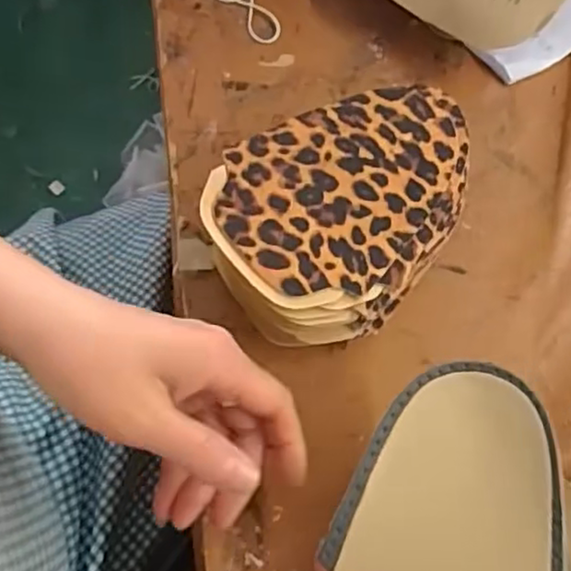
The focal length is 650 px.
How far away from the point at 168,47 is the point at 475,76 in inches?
8.39

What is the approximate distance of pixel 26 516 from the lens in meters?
0.351

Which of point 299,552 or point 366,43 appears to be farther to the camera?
point 366,43

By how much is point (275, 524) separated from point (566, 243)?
23.7 cm

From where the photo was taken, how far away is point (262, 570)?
13.87 inches

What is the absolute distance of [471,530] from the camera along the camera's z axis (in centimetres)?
29.7

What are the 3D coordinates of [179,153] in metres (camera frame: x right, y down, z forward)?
(-0.068, -0.087, 0.421)

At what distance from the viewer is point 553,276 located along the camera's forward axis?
0.386 meters

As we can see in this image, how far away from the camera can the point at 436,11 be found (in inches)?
15.72

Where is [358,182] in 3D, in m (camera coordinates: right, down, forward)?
(0.039, -0.055, 0.333)

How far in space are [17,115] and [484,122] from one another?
986mm

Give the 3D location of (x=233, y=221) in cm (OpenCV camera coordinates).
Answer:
(-2.6, -3.4, 33.2)

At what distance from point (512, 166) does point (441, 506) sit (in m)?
0.223

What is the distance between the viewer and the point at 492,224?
1.318 feet

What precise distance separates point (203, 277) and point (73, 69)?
0.968 meters

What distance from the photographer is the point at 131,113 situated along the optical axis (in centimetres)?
119.7

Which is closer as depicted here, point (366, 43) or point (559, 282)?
point (559, 282)

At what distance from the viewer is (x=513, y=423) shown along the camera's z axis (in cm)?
30.1

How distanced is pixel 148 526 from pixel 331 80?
320mm

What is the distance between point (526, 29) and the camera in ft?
1.305
